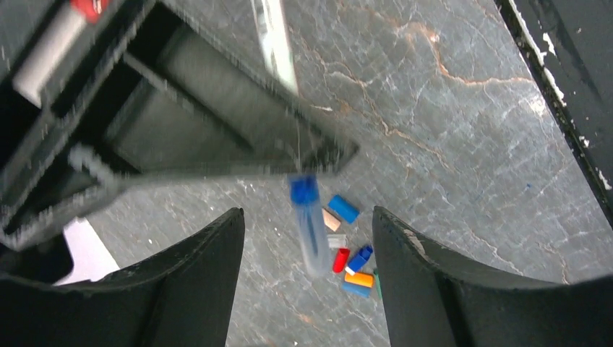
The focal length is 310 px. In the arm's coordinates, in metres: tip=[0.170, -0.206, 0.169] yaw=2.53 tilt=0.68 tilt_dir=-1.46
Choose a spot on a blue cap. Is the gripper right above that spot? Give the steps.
Blue cap: pixel (358, 289)
Going straight down, the gripper lands at: (392, 135)
Gap right in the image ≈ -0.020 m
Gap up in the image ≈ -0.177 m
Image right, in the arm's axes = (cos(yaw), sin(yaw)) = (cos(2.53), sin(2.53)) = (-0.819, 0.574)
Image up, in the arm's axes = (-sin(yaw), cos(yaw)) = (-0.574, -0.819)
Move = gap right · image right + gap up · image up = -0.020 · (-0.819, 0.574) + (-0.177) · (-0.574, -0.819) = (0.118, 0.133) m
Target = tip + move = (0.170, -0.206) + (0.118, 0.133) = (0.288, -0.073) m
Length of the move = √(0.118² + 0.133²) = 0.178 m
Lined up (within 0.02 m)? 0.178 ≥ 0.02, so no
